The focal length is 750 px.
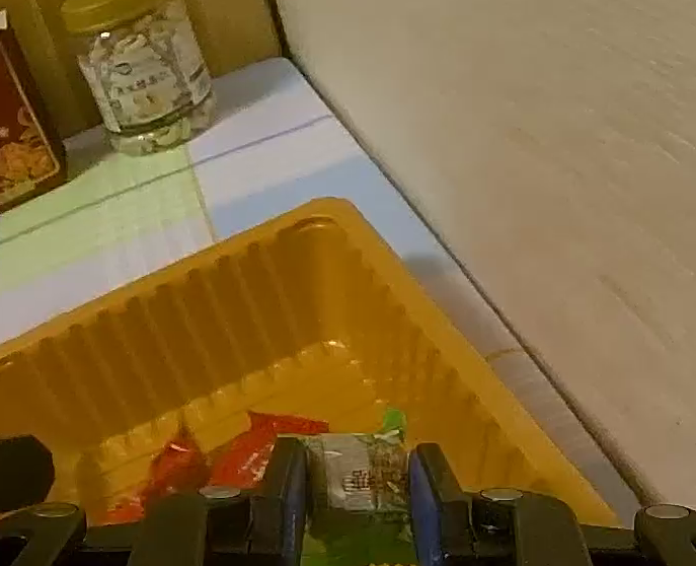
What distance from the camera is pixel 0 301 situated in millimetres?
507

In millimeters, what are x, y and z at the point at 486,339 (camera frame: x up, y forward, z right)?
(-28, 377, 69)

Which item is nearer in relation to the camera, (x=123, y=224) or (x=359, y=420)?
(x=359, y=420)

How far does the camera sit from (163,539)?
82mm

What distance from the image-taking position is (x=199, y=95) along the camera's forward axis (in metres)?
0.609

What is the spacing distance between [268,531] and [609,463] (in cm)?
24.4

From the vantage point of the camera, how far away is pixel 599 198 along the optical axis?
237 millimetres

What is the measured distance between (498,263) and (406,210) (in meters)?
0.126

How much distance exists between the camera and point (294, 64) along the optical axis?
67.8 cm

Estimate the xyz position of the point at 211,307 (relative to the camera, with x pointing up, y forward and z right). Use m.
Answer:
(-0.012, 0.372, -0.068)

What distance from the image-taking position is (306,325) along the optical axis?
15.28 inches

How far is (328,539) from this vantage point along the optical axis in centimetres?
13.1

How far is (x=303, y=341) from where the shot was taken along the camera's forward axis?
0.390 m

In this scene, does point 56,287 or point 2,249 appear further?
point 2,249

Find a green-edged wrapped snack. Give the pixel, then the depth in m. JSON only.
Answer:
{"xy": [359, 474], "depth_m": 0.134}

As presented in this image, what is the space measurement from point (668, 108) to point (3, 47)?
519 millimetres

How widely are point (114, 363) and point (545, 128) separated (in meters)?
0.234
